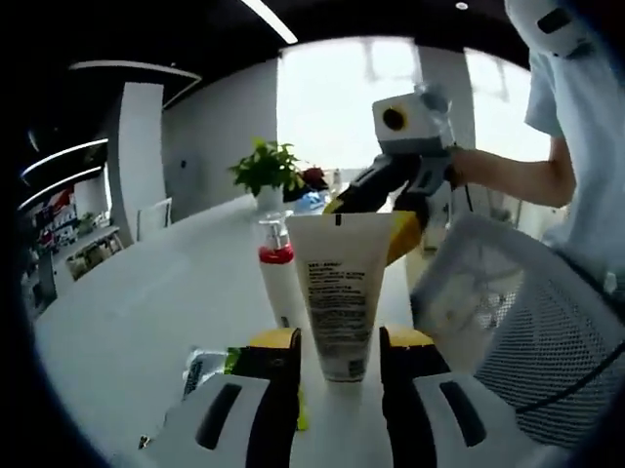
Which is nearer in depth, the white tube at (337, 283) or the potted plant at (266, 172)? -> the white tube
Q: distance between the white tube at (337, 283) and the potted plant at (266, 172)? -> 922 millimetres
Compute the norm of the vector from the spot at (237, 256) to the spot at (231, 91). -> 2612 millimetres
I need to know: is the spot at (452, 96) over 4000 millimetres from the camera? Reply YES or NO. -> NO
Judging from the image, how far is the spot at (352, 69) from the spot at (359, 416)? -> 2675 millimetres
